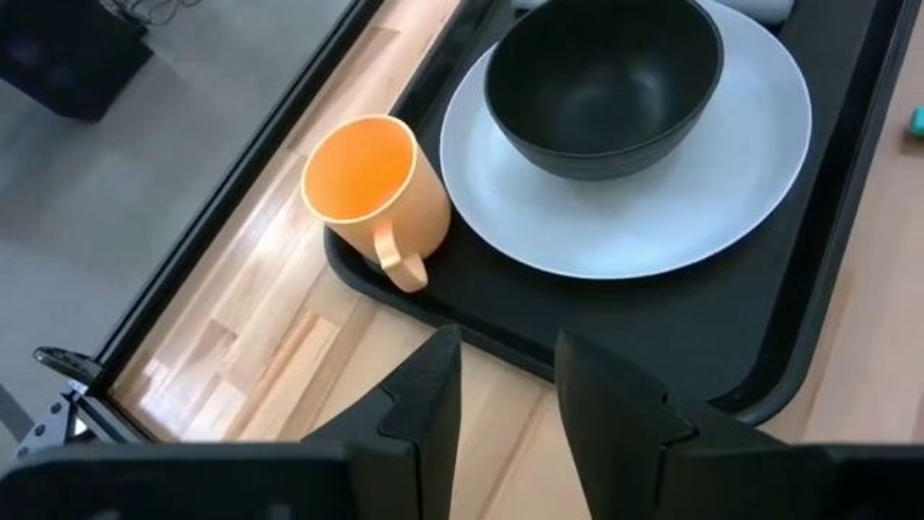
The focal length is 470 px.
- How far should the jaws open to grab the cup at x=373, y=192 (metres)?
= 0.077
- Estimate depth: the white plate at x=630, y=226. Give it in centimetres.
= 33.0
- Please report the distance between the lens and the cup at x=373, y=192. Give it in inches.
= 14.5
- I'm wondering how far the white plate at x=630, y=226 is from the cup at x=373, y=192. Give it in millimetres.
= 195
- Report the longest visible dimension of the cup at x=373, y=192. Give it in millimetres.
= 113
